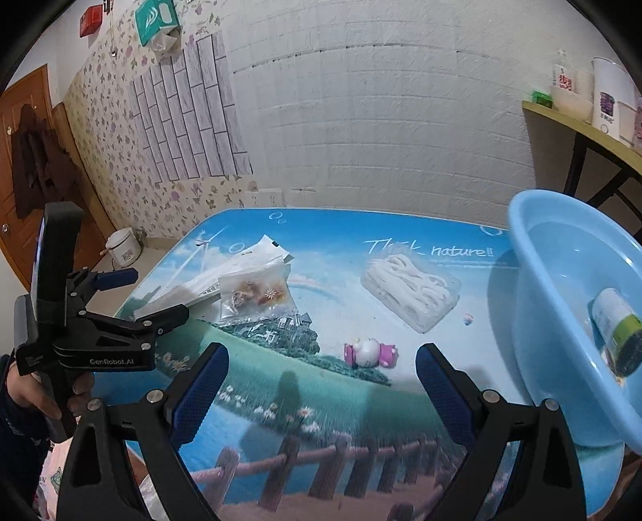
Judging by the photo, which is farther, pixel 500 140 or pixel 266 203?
pixel 266 203

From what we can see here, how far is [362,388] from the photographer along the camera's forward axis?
15.3 centimetres

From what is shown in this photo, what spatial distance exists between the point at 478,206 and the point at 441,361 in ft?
2.543

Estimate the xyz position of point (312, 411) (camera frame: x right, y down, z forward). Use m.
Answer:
(-0.006, 0.090, 0.144)

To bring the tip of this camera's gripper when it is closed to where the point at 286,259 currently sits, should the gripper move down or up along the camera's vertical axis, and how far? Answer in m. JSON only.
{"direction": "up", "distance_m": 0.054}

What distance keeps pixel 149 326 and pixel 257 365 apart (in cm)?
8.8

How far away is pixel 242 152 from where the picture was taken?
792mm

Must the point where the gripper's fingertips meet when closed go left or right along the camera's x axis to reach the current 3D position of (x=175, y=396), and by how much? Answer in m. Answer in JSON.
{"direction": "left", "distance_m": 0.051}

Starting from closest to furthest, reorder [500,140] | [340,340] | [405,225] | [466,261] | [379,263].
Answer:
1. [340,340]
2. [379,263]
3. [466,261]
4. [405,225]
5. [500,140]

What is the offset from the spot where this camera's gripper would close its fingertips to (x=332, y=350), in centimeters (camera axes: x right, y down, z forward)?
(0.7, 2.1, 4.9)

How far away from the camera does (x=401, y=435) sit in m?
0.124

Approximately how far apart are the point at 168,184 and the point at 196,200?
0.667 feet

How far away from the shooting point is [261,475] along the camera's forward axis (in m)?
0.111

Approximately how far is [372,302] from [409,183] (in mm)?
622

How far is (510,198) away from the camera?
1.930 feet

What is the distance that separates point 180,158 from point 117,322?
1051 mm

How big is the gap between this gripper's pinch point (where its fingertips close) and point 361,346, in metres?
0.035

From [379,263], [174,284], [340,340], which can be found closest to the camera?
[340,340]

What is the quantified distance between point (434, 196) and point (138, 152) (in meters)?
1.397

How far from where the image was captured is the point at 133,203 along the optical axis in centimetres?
121.3

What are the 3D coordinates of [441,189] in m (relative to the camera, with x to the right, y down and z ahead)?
(0.375, -0.267, 0.670)

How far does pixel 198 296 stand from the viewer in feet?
0.732

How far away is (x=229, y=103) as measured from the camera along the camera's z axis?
655 mm

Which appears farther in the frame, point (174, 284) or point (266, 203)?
point (266, 203)

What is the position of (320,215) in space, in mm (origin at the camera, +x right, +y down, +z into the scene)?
(-2, -83, 334)

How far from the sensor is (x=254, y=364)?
0.176m
